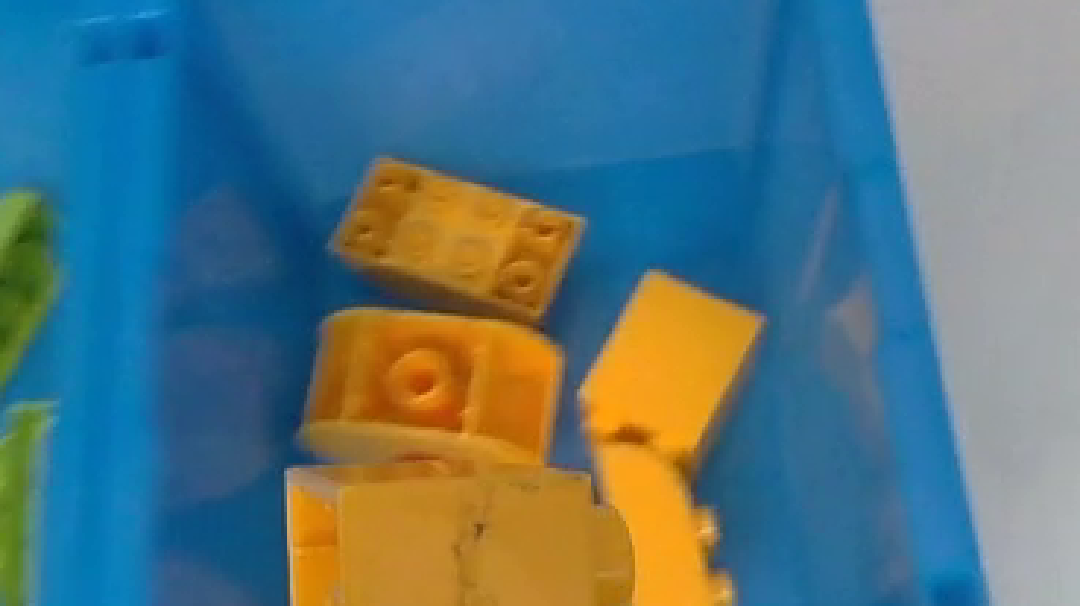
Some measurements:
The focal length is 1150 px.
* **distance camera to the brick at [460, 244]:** 31.4 centimetres
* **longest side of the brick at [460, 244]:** 6.4 centimetres
